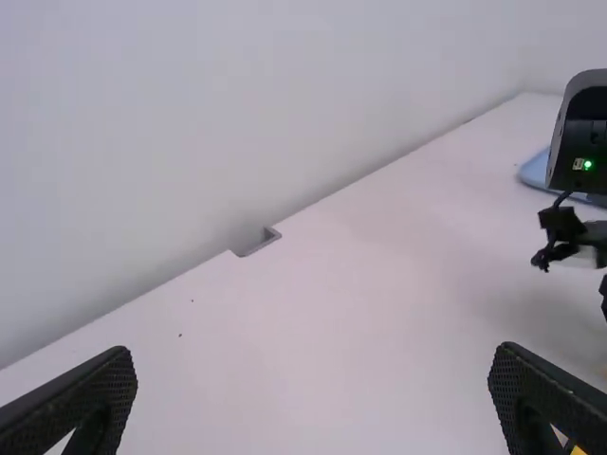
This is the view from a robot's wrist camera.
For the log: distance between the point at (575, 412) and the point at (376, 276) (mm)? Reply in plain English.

The estimated distance from the point at (376, 276) to the point at (575, 412) is 350 mm.

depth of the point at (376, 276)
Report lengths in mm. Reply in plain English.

The point at (376, 276) lies at roughly 415 mm from the camera.

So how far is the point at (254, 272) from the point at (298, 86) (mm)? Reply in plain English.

From the point at (254, 272) to the point at (298, 86) it is 248 mm.

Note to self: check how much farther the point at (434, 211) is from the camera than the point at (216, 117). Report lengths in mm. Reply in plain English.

The extra depth of the point at (434, 211) over the point at (216, 117) is 81 mm.

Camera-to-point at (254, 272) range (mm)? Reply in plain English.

As far as I can tell, the point at (254, 272) is 443 mm from the camera.

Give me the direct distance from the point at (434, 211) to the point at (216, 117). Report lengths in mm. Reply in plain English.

The actual distance between the point at (434, 211) and the point at (216, 117) is close to 310 mm.

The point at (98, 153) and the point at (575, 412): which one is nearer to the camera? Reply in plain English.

In the depth comparison of the point at (98, 153) and the point at (575, 412), the closer one is the point at (575, 412).

